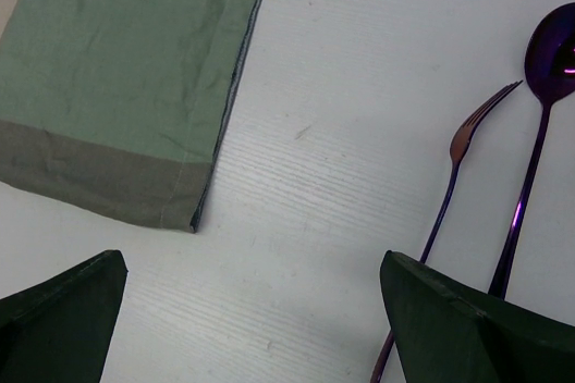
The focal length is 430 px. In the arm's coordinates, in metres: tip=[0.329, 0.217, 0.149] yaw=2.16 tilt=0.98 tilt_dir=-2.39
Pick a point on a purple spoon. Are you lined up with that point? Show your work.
Purple spoon: at (548, 103)
Spot straight below the gripper: (302, 252)
Error right in the picture ~ 0.152 m
Error up in the picture ~ 0.090 m
Picture right, in the arm's axes = (cos(yaw), sin(yaw)) = (cos(2.16), sin(2.16)) = (-0.556, 0.831)
Picture up, in the arm's axes = (-sin(yaw), cos(yaw)) = (-0.831, -0.556)
Move = error right * picture right + error up * picture up = 0.152 * (-0.556, 0.831) + 0.090 * (-0.831, -0.556) = (-0.159, 0.076) m
Target = tip + move = (0.329, 0.217) + (-0.159, 0.076) = (0.170, 0.293) m
Distance to move = sqrt((-0.159)**2 + 0.076**2) = 0.176 m
Lined up (within 0.02 m)? 0.176 >= 0.02, so no
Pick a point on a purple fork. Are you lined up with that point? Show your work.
Purple fork: at (448, 190)
Spot straight below the gripper: (302, 252)
Error right in the picture ~ 0.092 m
Error up in the picture ~ 0.038 m
Picture right, in the arm's axes = (cos(yaw), sin(yaw)) = (cos(2.16), sin(2.16)) = (-0.556, 0.831)
Picture up, in the arm's axes = (-sin(yaw), cos(yaw)) = (-0.831, -0.556)
Move = error right * picture right + error up * picture up = 0.092 * (-0.556, 0.831) + 0.038 * (-0.831, -0.556) = (-0.083, 0.055) m
Target = tip + move = (0.329, 0.217) + (-0.083, 0.055) = (0.246, 0.272) m
Distance to move = sqrt((-0.083)**2 + 0.055**2) = 0.100 m
Lined up (within 0.02 m)? 0.100 >= 0.02, so no
